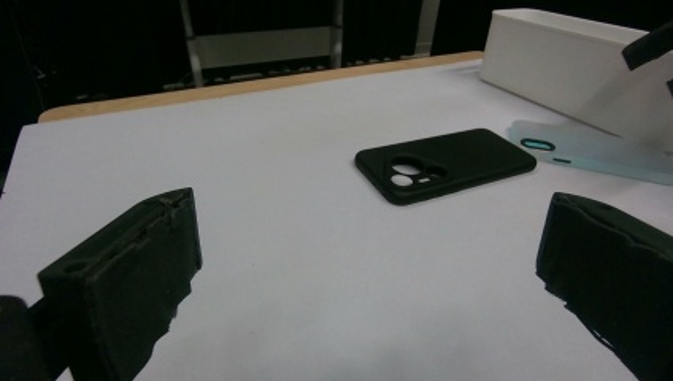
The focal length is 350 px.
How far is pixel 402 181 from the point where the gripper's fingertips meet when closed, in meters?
0.180

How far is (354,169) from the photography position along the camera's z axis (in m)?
0.314

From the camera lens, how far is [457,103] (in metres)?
0.450

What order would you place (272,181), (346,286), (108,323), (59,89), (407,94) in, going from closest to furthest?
(108,323) → (346,286) → (272,181) → (407,94) → (59,89)

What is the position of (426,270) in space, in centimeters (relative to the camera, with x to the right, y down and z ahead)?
(5.8, 5.1, 22.2)

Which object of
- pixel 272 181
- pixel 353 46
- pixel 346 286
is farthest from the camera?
pixel 353 46

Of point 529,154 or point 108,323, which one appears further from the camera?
point 529,154

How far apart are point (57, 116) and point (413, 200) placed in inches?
16.78

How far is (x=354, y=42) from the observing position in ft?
7.663

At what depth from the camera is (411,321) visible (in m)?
0.192

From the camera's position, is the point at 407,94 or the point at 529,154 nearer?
the point at 529,154

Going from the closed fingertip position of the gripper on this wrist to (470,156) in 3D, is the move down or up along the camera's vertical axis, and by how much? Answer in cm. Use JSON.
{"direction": "up", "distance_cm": 3.4}

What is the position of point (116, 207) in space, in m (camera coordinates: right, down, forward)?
(-0.165, 0.012, 0.256)

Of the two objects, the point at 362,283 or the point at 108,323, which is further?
the point at 362,283

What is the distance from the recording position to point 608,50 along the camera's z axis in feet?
1.219

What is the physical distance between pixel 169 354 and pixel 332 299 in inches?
3.49

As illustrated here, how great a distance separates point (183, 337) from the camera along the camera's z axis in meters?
0.178

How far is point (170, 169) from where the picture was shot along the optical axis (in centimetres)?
30.0

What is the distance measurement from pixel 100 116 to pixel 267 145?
0.196 meters

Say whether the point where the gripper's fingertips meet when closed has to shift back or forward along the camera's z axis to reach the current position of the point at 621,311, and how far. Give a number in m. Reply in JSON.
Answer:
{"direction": "back", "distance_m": 0.041}

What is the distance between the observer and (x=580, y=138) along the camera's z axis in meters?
0.384

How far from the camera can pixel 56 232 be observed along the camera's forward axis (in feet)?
0.764

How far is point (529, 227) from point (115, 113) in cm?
42.6

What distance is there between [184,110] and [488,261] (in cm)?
35.3

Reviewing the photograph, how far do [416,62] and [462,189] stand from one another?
42.1 centimetres

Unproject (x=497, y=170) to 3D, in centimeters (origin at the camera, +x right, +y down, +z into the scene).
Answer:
(14.3, -1.8, 30.6)

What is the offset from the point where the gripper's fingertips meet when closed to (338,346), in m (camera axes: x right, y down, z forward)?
(-0.009, 0.079, 0.067)
